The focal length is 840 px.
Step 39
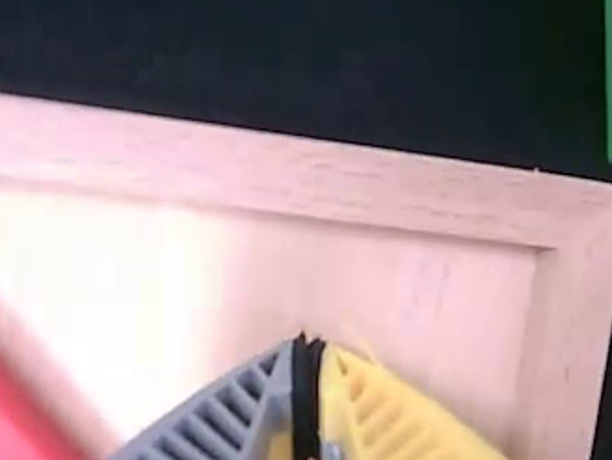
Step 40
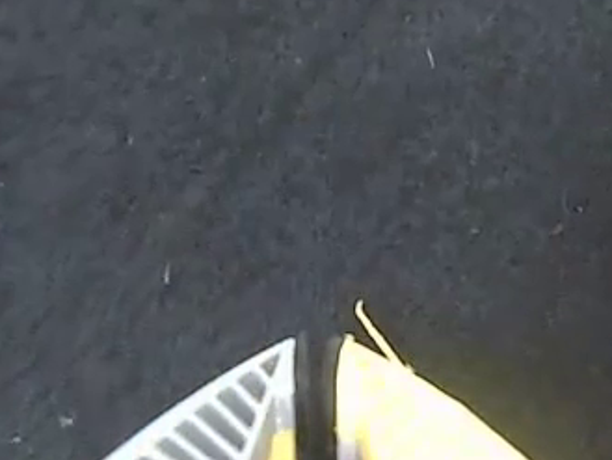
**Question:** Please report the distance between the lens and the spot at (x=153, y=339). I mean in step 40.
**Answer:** Roughly 136mm from the viewpoint.

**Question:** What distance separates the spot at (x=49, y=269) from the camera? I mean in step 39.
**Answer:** It's 130mm away.

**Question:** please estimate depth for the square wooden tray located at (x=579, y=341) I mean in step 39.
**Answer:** Maybe 132mm.

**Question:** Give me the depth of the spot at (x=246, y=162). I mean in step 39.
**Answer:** About 125mm from the camera.

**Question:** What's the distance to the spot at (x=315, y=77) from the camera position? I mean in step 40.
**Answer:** 141mm, roughly.

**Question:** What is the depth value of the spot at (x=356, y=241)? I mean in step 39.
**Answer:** Roughly 133mm from the viewpoint.

